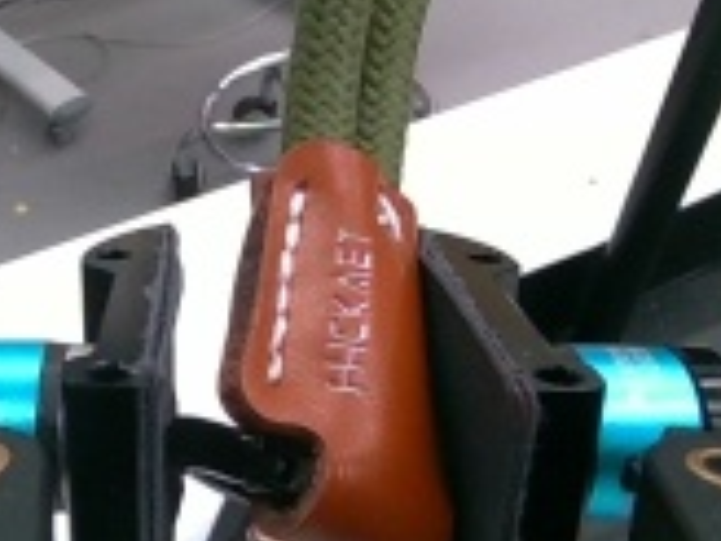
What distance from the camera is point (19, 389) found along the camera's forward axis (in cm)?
7.7

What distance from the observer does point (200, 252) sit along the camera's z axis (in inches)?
12.47

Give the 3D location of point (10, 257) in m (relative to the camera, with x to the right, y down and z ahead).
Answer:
(-0.491, -0.019, 1.281)

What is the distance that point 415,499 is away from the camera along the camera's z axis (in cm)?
8.6

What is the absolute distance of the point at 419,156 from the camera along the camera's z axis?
1.250ft

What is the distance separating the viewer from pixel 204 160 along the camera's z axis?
1401mm

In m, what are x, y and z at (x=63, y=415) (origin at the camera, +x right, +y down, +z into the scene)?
(-0.024, 0.012, 0.075)

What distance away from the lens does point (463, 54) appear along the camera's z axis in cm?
173.3

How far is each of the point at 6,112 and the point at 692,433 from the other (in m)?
1.615

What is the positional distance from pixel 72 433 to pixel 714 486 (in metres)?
0.047

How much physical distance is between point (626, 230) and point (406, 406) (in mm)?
170

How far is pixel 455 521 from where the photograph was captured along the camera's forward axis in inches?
3.45

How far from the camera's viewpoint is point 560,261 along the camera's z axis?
0.859 ft

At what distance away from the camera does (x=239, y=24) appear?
1.779 metres

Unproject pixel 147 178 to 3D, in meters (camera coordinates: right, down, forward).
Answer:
(-0.326, -0.141, 1.421)
